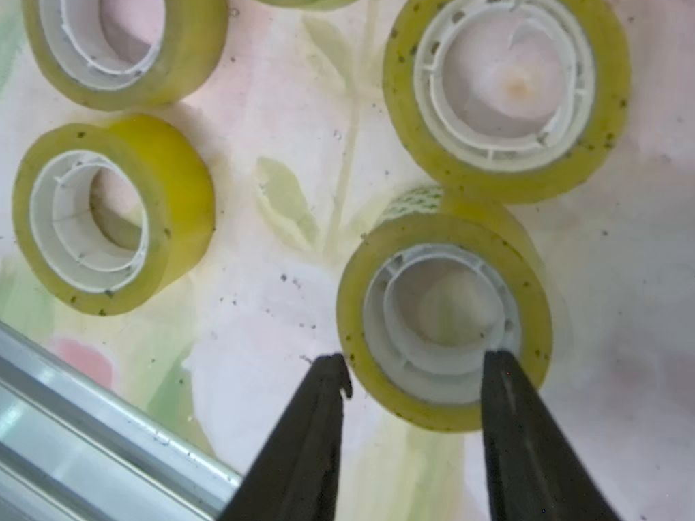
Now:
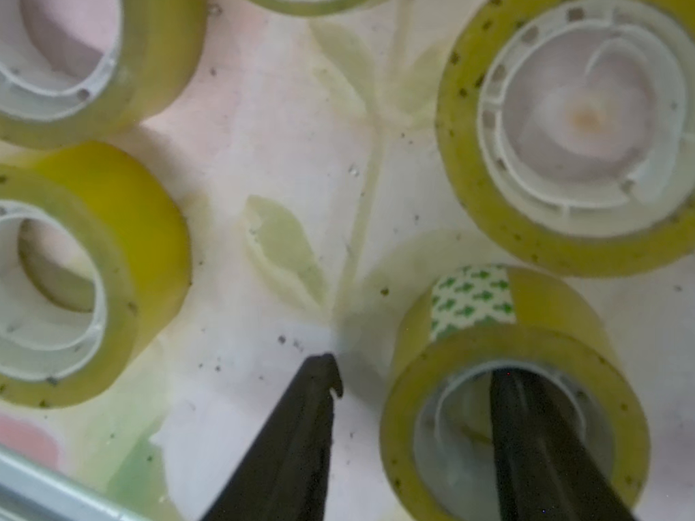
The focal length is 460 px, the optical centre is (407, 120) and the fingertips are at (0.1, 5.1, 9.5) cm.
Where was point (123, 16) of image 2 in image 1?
[165, 13]
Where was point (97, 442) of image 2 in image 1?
[141, 365]
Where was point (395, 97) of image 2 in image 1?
[367, 75]
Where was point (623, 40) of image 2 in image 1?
[532, 20]
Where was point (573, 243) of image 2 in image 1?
[491, 176]
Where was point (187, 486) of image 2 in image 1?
[209, 407]
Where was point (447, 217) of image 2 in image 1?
[409, 170]
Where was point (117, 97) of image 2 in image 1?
[160, 71]
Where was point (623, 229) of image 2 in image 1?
[531, 165]
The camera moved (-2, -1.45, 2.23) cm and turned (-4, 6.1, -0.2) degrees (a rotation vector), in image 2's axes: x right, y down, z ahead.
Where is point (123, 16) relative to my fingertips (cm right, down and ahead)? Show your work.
Match in image 1: (165, 13)
Lens distortion: small
With the camera's turn undone = (165, 13) rotated by (4, -6.1, 0.2) degrees = (93, -31)
Shift in y = -31 - 16 = -47 px
Pixels from centre = -31 - 120 = -151 px
Depth = (focal length * move down - pixels from centre * move ahead) / shift = (460 * (-1.45) - (-151) * 2.23) / (-47) = (-667 - (-336.73)) / (-47) = -330.27 / (-47) = 7.0 cm
Right of the camera = (x - centre x) * depth / focal length = (123 - 407) * 7.0 / 460 = -4.3 cm
Down from the camera = (y - centre y) * depth / focal length = (16 - 120) * 7.0 / 460 = -1.6 cm
From the fingertips = (right, down, depth) - fingertips = (-4.3, -1.6, 7.0) - (0.1, 5.1, 9.5) = (-4.4, -6.7, -2.5) cm
Between the fingers? no
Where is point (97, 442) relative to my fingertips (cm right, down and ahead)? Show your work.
Match in image 1: (141, 365)
Lens distortion: small
With the camera's turn undone = (141, 365) rotated by (4, -6.1, 0.2) degrees = (81, 340)
Shift in y = 340 - 442 = -102 px
Pixels from centre = 340 - 120 = 220 px
Depth = (focal length * move down - pixels from centre * move ahead) / shift = (460 * (-1.45) - 220 * 2.23) / (-102) = (-667 - 490.6) / (-102) = -1157.6 / (-102) = 11.3 cm
Right of the camera ≈ -7.6 cm
Down from the camera ≈ 7.4 cm
From the fingertips = (right, down, depth) - fingertips = (-7.6, 7.4, 11.3) - (0.1, 5.1, 9.5) = (-7.7, 2.3, 1.8) cm
Between the fingers? no
